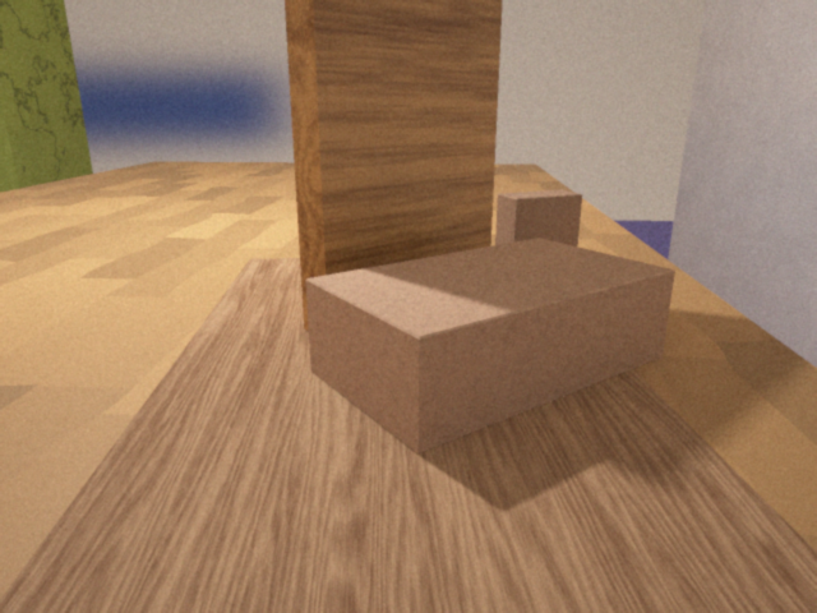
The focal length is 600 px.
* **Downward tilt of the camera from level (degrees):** 19
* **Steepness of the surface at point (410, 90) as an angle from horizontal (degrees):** 90
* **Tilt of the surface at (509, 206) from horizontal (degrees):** 90
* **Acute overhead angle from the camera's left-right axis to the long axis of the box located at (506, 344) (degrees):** 35
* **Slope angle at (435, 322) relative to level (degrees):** 0
